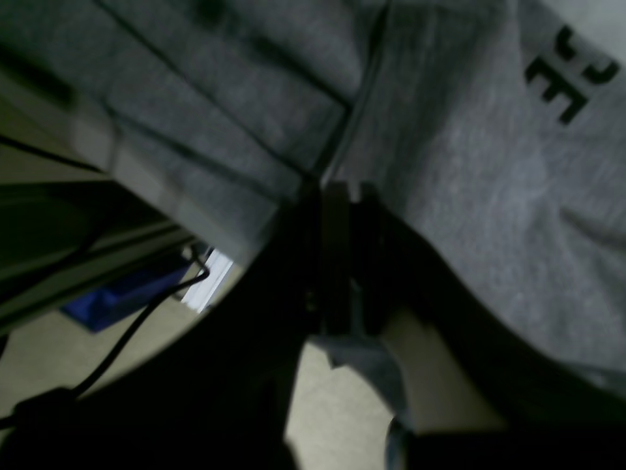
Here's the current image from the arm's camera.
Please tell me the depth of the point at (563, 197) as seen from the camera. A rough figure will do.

About 17 cm.

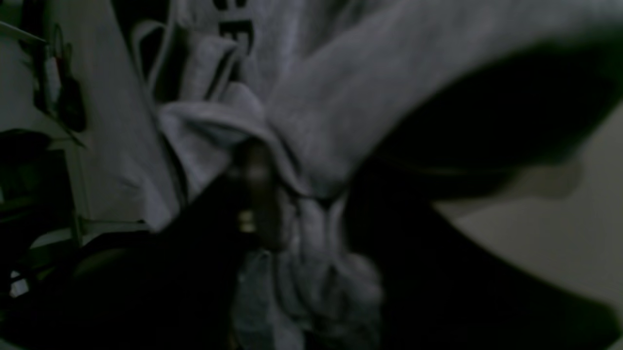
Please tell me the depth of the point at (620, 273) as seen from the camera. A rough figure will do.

About 7 cm.

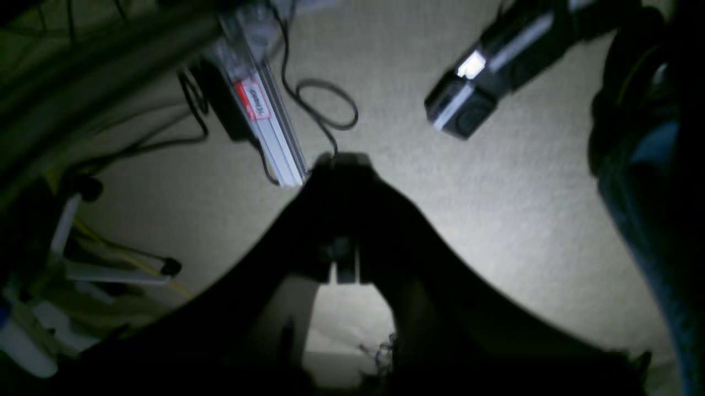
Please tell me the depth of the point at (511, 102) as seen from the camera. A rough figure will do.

About 62 cm.

